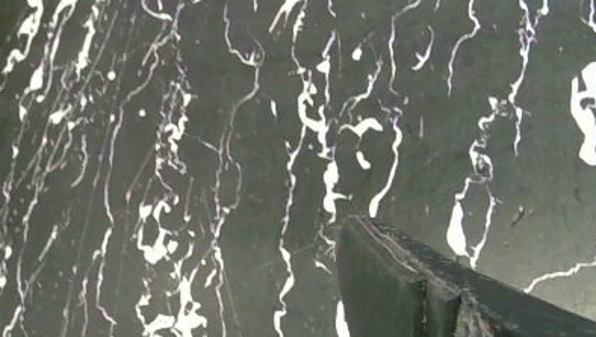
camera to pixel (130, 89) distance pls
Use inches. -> Approximately 18.3 inches
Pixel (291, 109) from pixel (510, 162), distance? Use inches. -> Approximately 5.0 inches
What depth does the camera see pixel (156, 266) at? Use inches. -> Approximately 16.1 inches
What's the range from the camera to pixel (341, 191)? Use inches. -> Approximately 14.9 inches
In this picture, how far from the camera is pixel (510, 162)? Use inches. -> Approximately 13.7 inches
